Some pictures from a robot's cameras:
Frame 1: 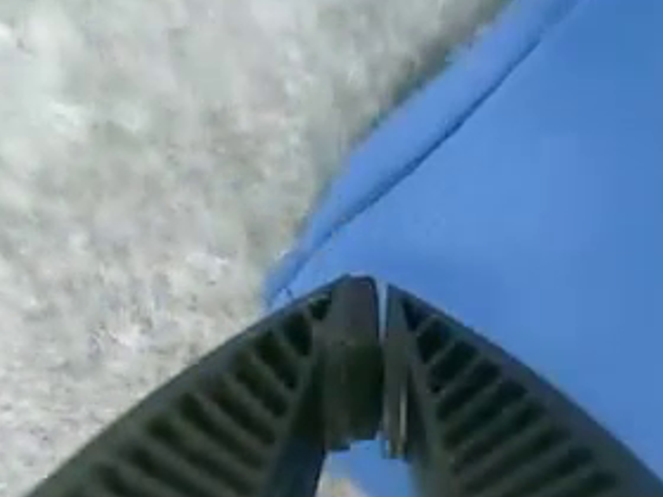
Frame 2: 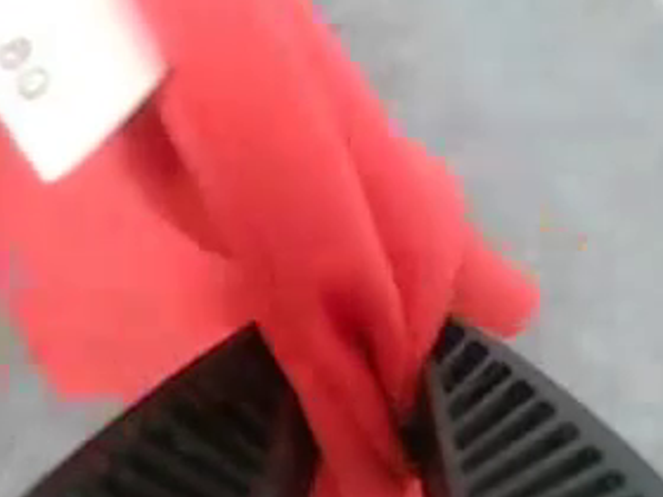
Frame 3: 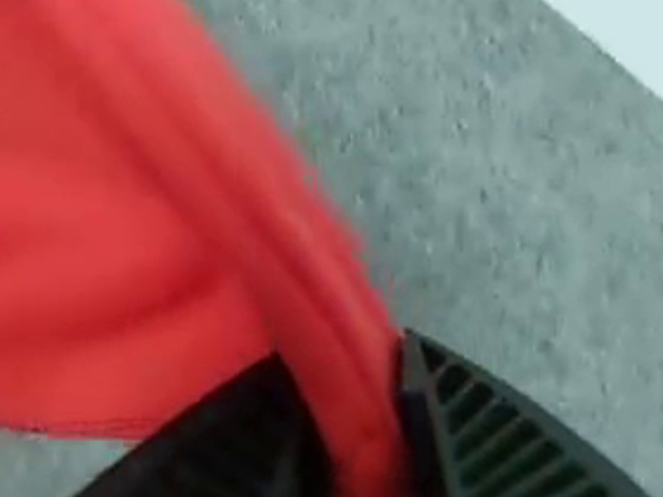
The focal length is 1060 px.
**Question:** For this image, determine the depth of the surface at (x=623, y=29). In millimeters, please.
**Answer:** 330 millimetres.

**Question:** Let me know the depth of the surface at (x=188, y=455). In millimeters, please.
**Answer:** 105 millimetres.

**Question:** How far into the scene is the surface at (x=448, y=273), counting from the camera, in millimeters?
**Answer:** 282 millimetres.

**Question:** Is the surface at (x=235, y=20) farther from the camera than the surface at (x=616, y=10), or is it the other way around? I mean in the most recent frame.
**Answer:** The surface at (x=616, y=10).

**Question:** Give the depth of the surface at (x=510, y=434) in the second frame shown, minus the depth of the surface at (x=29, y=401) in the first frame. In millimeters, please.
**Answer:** -116 millimetres.

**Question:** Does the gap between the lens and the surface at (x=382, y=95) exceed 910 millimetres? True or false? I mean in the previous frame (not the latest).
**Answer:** False.

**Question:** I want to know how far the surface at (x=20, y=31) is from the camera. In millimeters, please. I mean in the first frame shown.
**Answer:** 187 millimetres.

